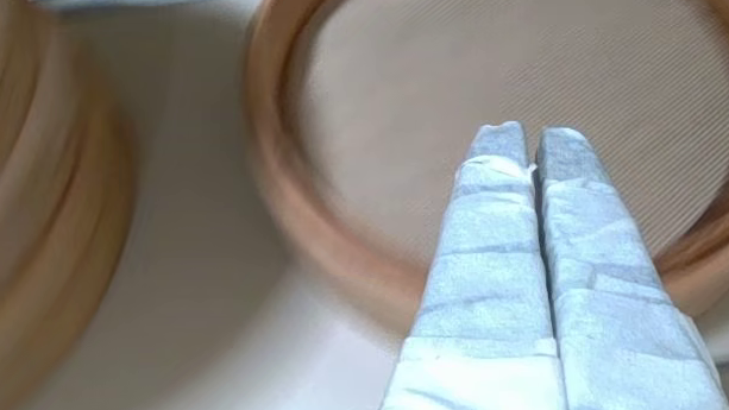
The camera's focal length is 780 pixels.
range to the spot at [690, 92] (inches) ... 14.2
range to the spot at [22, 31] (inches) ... 12.5
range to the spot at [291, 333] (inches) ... 15.0
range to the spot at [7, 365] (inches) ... 14.0
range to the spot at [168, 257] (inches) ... 16.0
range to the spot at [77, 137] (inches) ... 14.0
